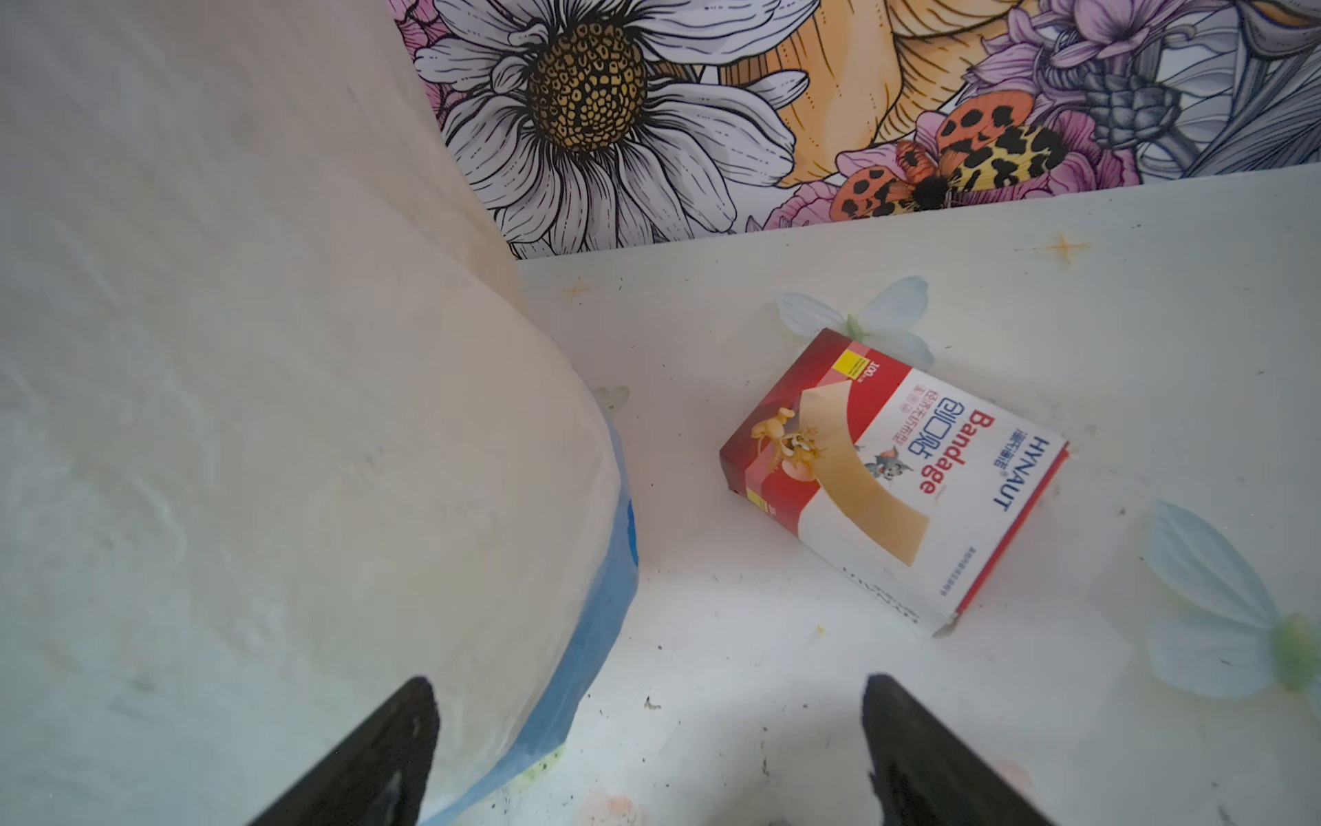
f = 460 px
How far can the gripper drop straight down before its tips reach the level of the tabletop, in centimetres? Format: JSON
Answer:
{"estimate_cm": 17.4}
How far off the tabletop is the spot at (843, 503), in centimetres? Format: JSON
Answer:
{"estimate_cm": 4.3}
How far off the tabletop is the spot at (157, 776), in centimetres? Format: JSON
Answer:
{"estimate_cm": 19.5}
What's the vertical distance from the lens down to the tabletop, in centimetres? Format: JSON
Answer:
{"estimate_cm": 27.7}
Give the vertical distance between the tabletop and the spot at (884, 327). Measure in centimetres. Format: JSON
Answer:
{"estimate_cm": 0.0}
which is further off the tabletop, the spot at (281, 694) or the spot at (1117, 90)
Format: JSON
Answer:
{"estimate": "spot at (281, 694)"}
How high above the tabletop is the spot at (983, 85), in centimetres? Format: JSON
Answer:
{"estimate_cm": 7.3}
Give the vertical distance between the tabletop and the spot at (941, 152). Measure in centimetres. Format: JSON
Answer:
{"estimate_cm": 3.4}
